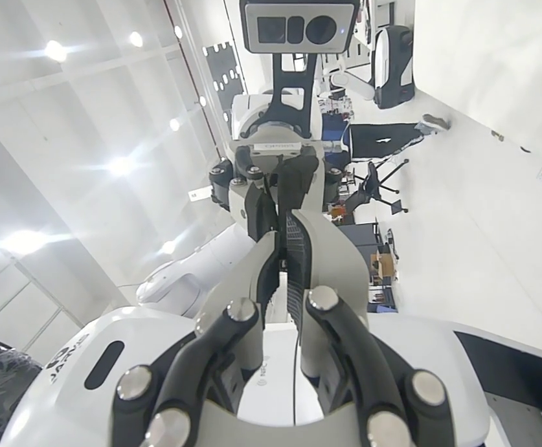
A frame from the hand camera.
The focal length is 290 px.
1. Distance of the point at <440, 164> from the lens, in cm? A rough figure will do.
~226cm
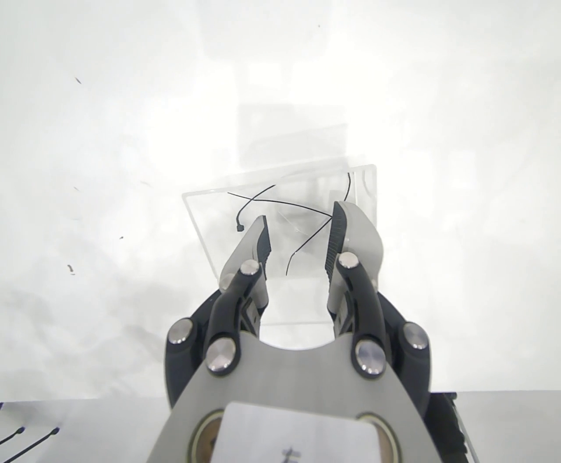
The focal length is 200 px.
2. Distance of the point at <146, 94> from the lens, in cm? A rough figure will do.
~12cm
